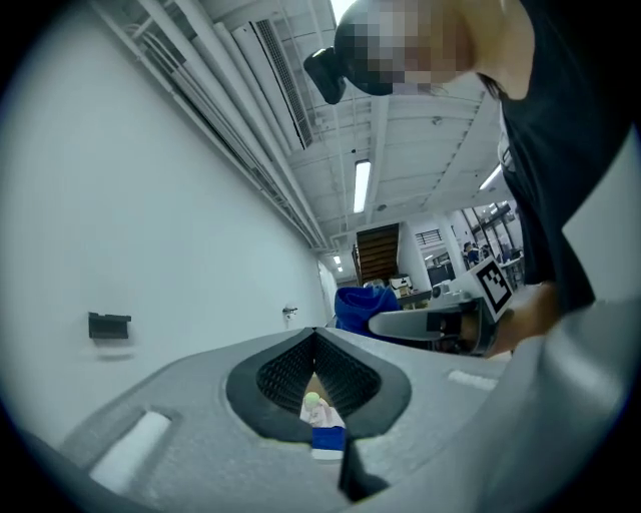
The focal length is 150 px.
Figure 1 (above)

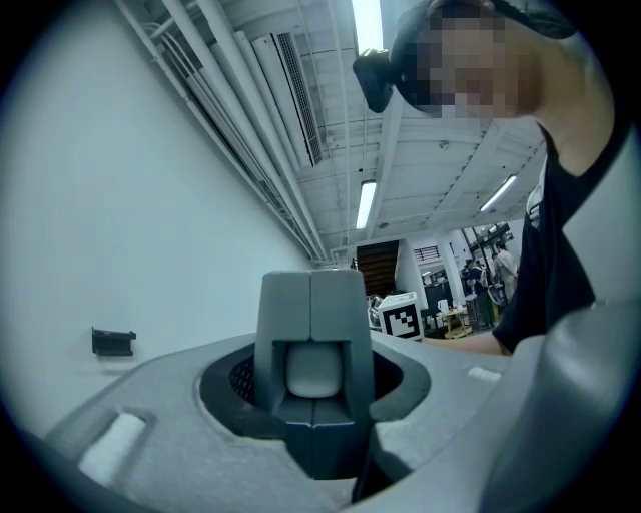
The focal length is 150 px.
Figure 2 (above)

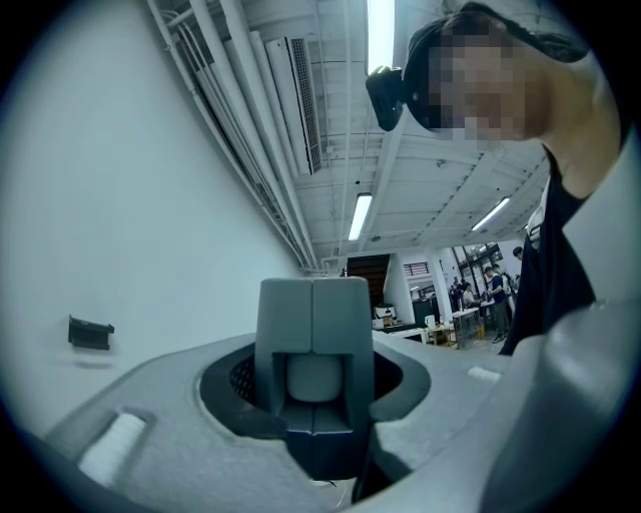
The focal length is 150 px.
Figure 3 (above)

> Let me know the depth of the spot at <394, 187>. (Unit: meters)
approximately 2.11 m
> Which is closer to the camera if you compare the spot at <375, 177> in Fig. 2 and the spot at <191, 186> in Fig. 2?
the spot at <191, 186> in Fig. 2
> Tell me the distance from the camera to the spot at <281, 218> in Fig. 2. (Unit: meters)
approximately 2.18 m
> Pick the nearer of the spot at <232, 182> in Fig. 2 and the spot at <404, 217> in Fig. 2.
the spot at <232, 182> in Fig. 2
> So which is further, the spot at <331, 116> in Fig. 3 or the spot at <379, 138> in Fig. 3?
the spot at <379, 138> in Fig. 3
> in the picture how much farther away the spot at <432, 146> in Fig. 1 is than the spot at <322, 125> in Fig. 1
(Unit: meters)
approximately 0.31 m
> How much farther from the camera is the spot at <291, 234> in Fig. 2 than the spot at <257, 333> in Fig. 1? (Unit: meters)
1.68 m
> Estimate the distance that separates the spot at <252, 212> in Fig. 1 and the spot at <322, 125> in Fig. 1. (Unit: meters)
approximately 1.31 m
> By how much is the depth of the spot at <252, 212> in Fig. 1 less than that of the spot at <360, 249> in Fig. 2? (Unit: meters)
2.33 m
